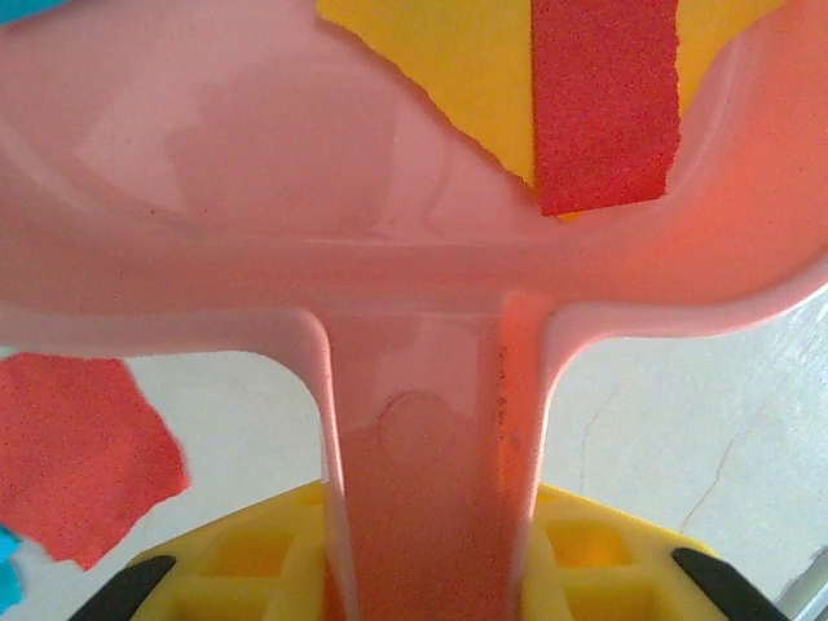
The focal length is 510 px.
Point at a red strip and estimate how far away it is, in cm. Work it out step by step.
Pixel: (604, 52)
Edges: (535, 107), (679, 105)
Apparent size = √((679 - 535)² + (107 - 105)²) = 144 px
Physical size ≈ 2.4 cm
Distance from the camera = focal length × physical size / apparent size = 510 × 2.4 / 144 = 8.5 cm
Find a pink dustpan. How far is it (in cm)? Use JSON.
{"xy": [225, 180], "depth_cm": 8.4}
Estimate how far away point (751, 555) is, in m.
0.22
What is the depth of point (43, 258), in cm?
6.6
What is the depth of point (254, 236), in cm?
8.3
